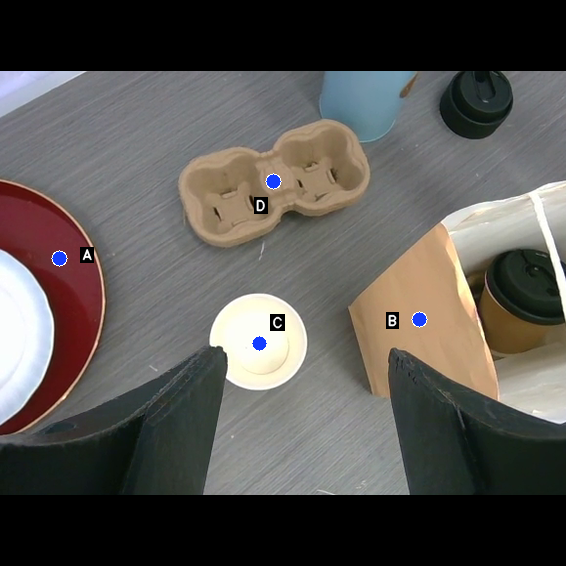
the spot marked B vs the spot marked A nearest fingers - the spot marked B
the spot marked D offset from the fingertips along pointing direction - 30.1cm
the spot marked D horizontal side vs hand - left
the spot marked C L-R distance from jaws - 4.9cm left
